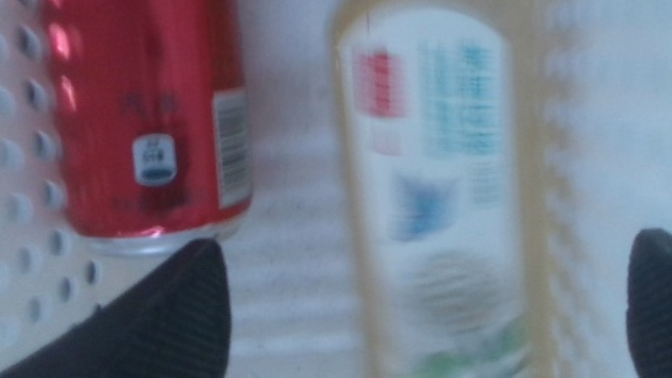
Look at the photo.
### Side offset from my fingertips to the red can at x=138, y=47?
Left: 2.9 in

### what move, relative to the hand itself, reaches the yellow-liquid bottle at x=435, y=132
Right: 0.1 in, up: 0.3 in, forward: 2.1 in

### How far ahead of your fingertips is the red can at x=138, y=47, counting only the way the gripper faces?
Approximately 2.6 in

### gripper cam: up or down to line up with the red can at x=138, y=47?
Up

